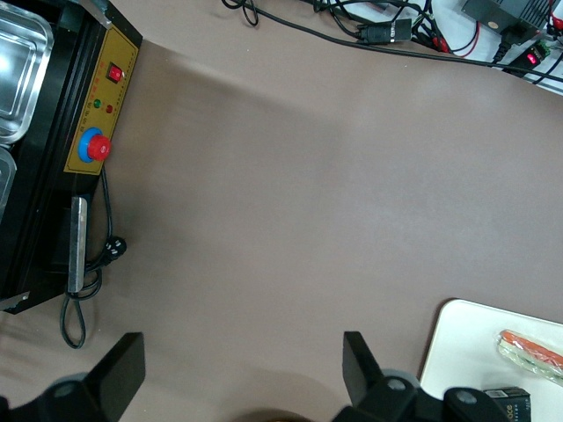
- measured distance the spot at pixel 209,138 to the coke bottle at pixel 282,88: no coke bottle visible
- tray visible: 1
